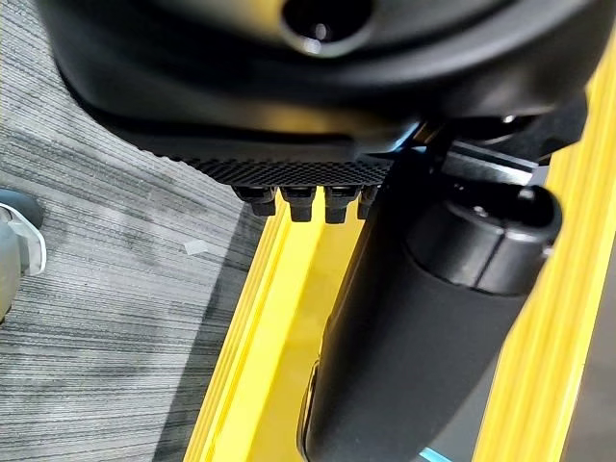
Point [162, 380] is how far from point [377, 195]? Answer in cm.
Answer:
71.0
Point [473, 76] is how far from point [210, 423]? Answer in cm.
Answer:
59.1
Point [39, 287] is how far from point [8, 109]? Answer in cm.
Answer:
25.8
